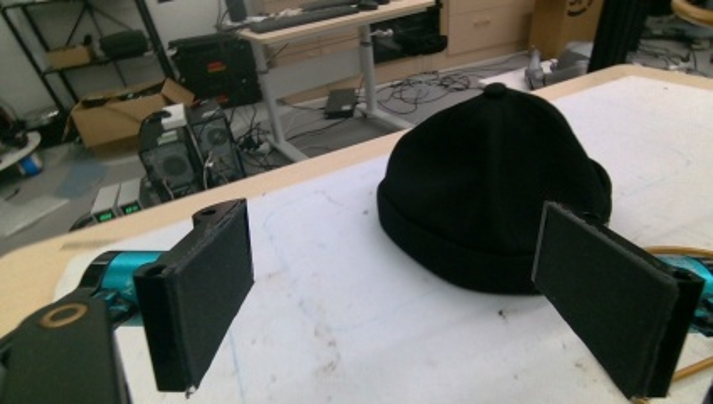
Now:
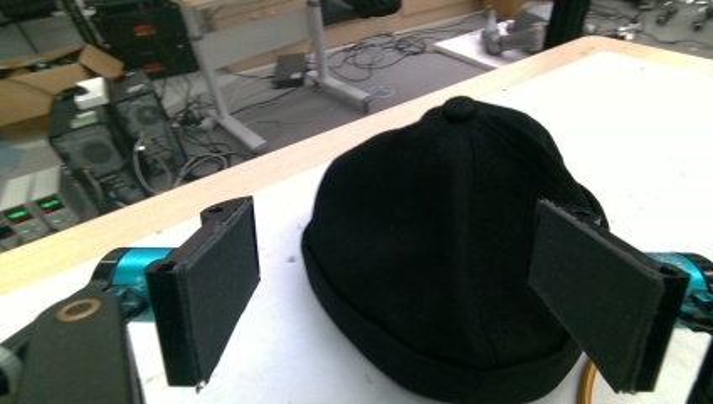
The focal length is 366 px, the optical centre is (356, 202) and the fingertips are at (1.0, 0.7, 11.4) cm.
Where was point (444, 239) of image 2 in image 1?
[483, 173]
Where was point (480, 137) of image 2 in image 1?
[509, 107]
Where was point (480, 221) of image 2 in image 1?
[508, 162]
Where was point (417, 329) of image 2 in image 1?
[463, 232]
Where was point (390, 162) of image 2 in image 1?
[446, 128]
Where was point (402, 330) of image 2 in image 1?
[453, 235]
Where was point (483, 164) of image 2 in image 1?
[511, 124]
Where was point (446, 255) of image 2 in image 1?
[484, 183]
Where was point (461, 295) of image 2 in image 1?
[494, 208]
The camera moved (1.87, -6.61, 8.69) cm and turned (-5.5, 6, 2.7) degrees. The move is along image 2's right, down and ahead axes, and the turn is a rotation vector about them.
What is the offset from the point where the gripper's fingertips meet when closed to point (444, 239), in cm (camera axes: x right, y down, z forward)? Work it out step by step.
Same point in image 1: (483, 173)
Lens distortion: small
Corrected for the turn = (483, 173) rotated by (5.5, -6, -2.7) degrees = (440, 134)
Shift in y = 134 - 239 = -105 px
Pixels from centre = 134 - 202 = -68 px
Depth = (focal length * move down - pixels from centre * move ahead) / shift = (366 * (-6.61) - (-68) * 8.69) / (-105) = (-2419.26 - (-590.92)) / (-105) = -1828.34 / (-105) = 17.4 cm
Right of the camera = (x - centre x) * depth / focal length = (444 - 356) * 17.4 / 366 = 4.2 cm
Down from the camera = (y - centre y) * depth / focal length = (239 - 202) * 17.4 / 366 = 1.8 cm
Offset = (right, down, depth) - fingertips = (4.2, 1.8, 17.4) - (1.0, 0.7, 11.4) = (3.2, 1.1, 6.0) cm
If I closed now, would that point be between the fingertips? no
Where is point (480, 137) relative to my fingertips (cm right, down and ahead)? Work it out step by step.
Same point in image 1: (509, 107)
Lens distortion: small
Corrected for the turn = (509, 107) rotated by (5.5, -6, -2.7) degrees = (464, 66)
Shift in y = 66 - 137 = -71 px
Pixels from centre = 66 - 202 = -136 px
Depth = (focal length * move down - pixels from centre * move ahead) / shift = (366 * (-6.61) - (-136) * 8.69) / (-71) = (-2419.26 - (-1181.84)) / (-71) = -1237.42 / (-71) = 17.4 cm
Right of the camera = (x - centre x) * depth / focal length = (480 - 356) * 17.4 / 366 = 5.9 cm
Down from the camera = (y - centre y) * depth / focal length = (137 - 202) * 17.4 / 366 = -3.1 cm
Offset = (right, down, depth) - fingertips = (5.9, -3.1, 17.4) - (1.0, 0.7, 11.4) = (4.9, -3.8, 6.0) cm
If I closed now, would that point be between the fingertips? no
